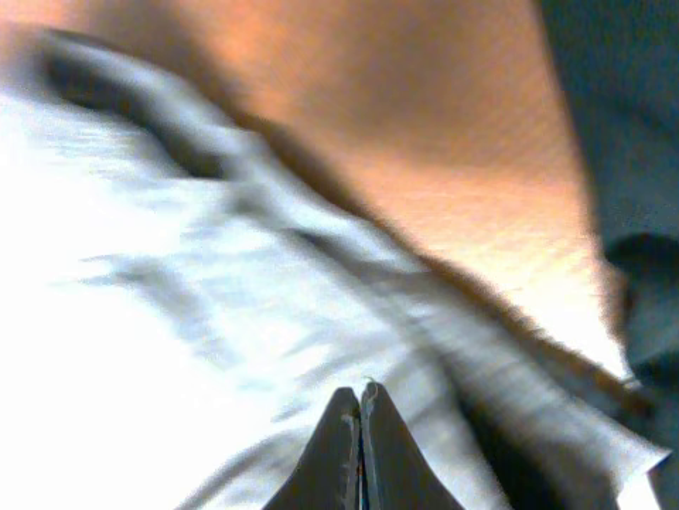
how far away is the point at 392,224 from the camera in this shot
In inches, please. Around 6.7 inches
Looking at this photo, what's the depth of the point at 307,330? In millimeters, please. Around 193 millimeters
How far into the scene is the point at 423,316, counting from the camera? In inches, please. Around 7.0 inches
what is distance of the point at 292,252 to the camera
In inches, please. Around 7.4 inches
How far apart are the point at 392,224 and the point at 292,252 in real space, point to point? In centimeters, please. Around 4.5 centimeters
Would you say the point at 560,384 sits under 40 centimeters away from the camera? Yep
